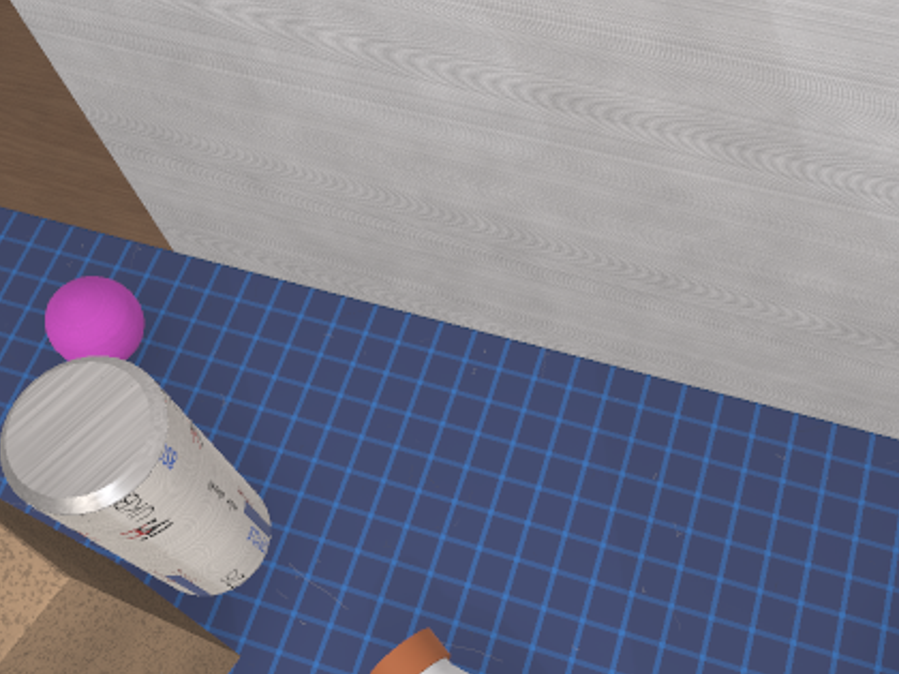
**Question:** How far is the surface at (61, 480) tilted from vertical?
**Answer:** 90 degrees

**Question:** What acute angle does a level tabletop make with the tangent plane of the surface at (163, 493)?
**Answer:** 90 degrees

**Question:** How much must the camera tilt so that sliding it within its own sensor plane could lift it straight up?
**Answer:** 63 degrees

